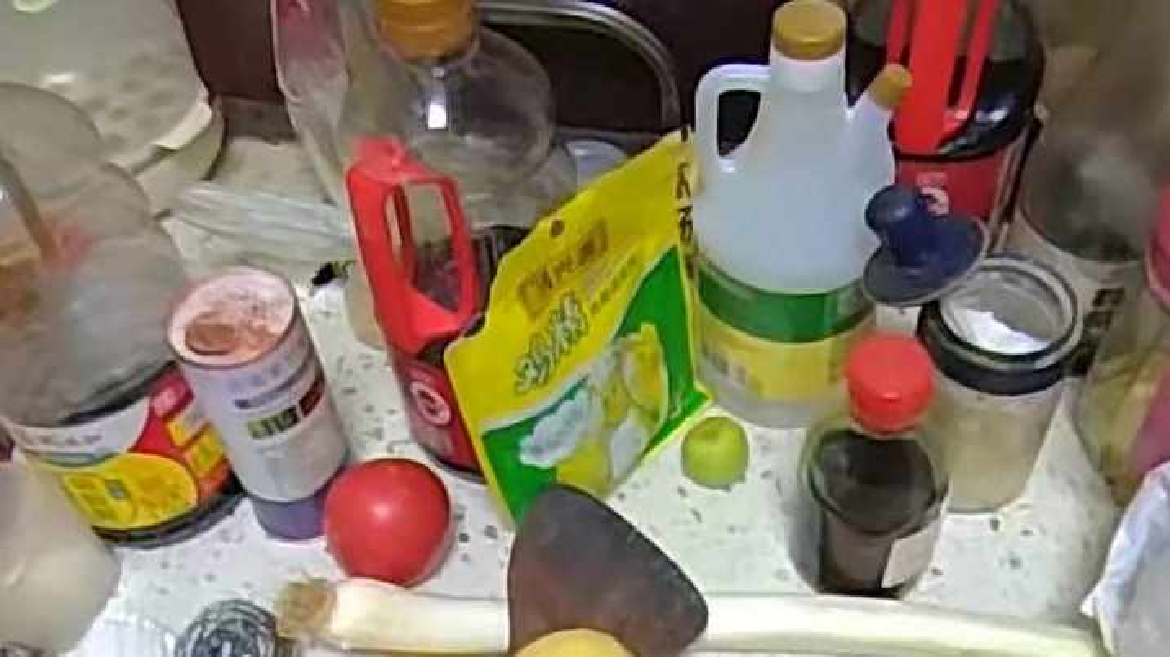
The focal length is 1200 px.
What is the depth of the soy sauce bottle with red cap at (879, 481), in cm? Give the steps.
Edges: (899, 335), (852, 595)
True size ≈ 11.1 cm
Apparent size = √((899 - 852)² + (595 - 335)²) = 264 px
Depth = focal length × true size / apparent size = 1200 × 11.1 / 264 = 50.5 cm
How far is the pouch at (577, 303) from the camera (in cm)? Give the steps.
Edges: (683, 132), (507, 521)
True size ≈ 19.1 cm
Apparent size = √((683 - 507)² + (521 - 132)²) = 427 px
Depth = focal length × true size / apparent size = 1200 × 19.1 / 427 = 53.7 cm
